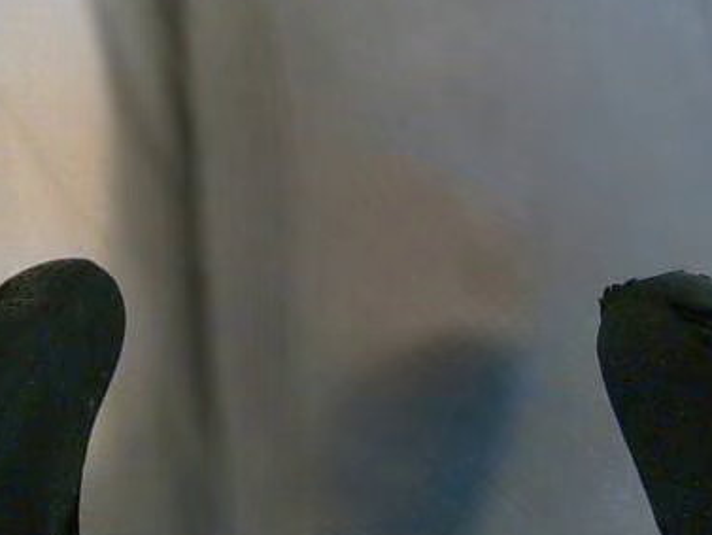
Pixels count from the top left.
What distance separates the point at (85, 375) from the camera?
Answer:
About 0.086 m.
How far from the camera would you say the point at (10, 89) is?
Answer:
About 0.176 m.
What's the straight distance from the point at (660, 350) over to the point at (10, 89)?
Answer:
About 0.152 m.
Is the point at (176, 101) nearer than 0.5 m to the camera or not?
Answer:
Yes.
Going by depth from the camera, is the point at (136, 80) the nearer one relative to the point at (660, 350)?
Answer:
No.
Is the point at (201, 227) farther from the camera than the point at (169, 503), or is it the other way around?
Answer:
The point at (201, 227).
